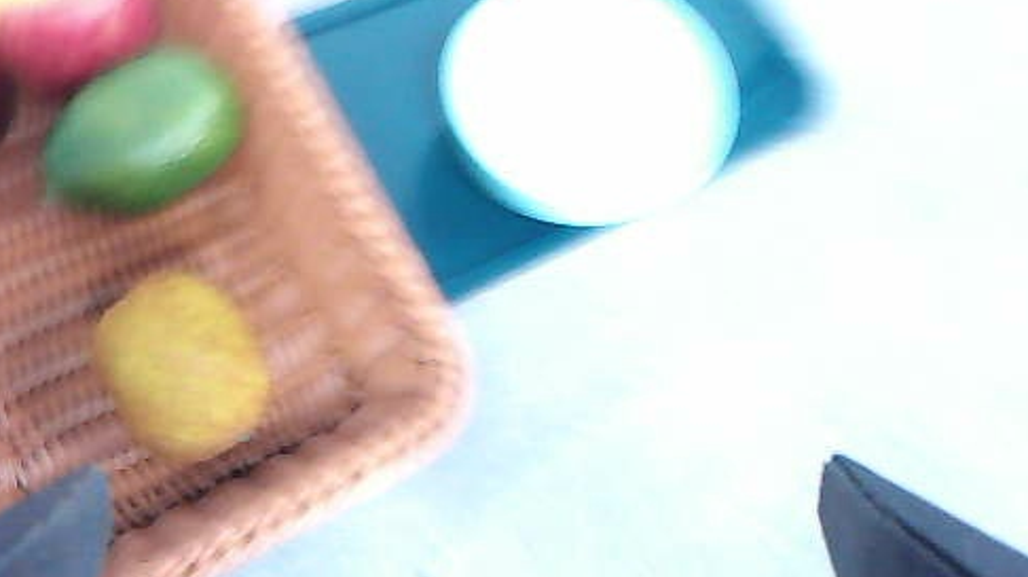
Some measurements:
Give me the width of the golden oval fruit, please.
0.054 m.

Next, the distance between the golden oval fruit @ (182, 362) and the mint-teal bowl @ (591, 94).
0.224 m.

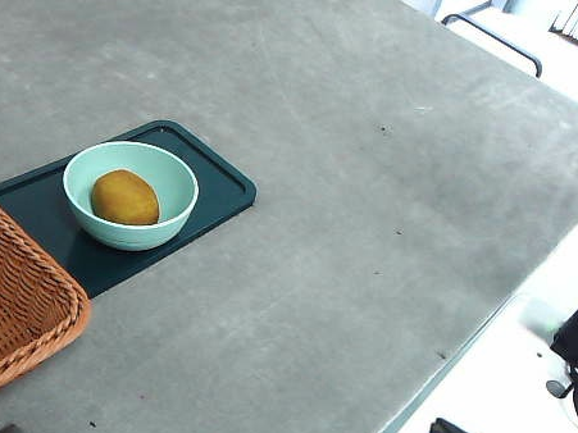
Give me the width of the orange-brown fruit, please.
0.060 m.

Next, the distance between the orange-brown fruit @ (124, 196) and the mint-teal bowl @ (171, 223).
0.050 m.

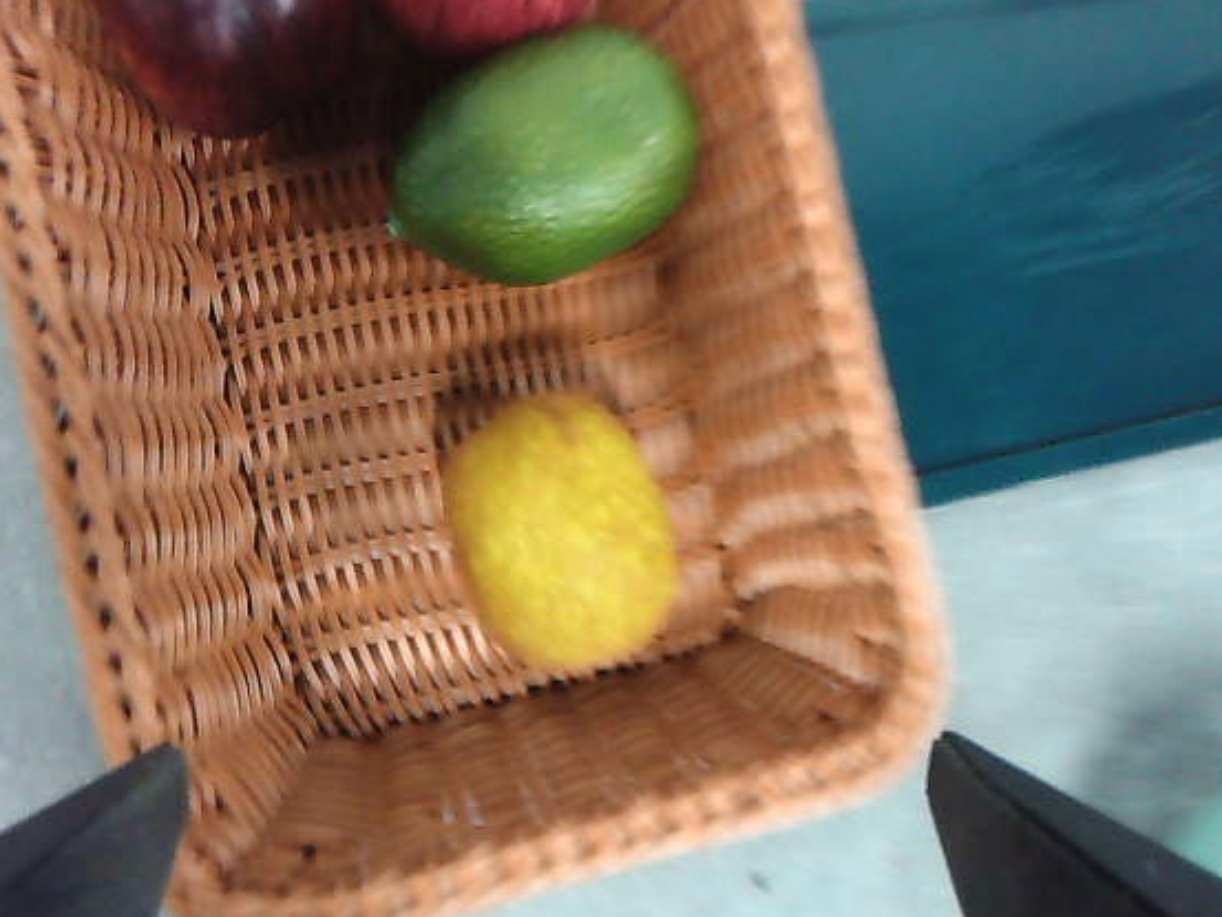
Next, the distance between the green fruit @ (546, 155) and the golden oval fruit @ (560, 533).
0.091 m.

